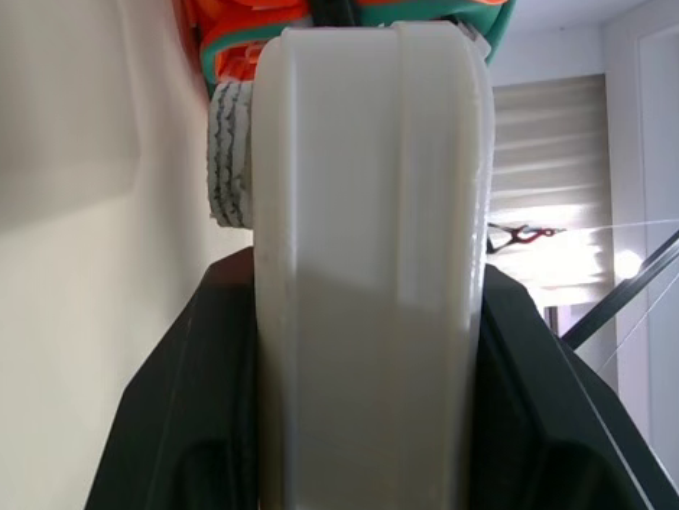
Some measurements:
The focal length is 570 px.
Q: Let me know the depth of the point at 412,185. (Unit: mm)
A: approx. 65 millimetres
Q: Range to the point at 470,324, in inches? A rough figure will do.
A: approx. 3 inches
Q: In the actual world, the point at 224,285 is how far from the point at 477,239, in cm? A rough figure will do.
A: approx. 3 centimetres
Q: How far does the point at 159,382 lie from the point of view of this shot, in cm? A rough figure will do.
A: approx. 6 centimetres
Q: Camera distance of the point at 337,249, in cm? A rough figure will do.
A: approx. 6 centimetres
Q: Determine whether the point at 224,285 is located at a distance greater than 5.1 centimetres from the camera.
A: yep
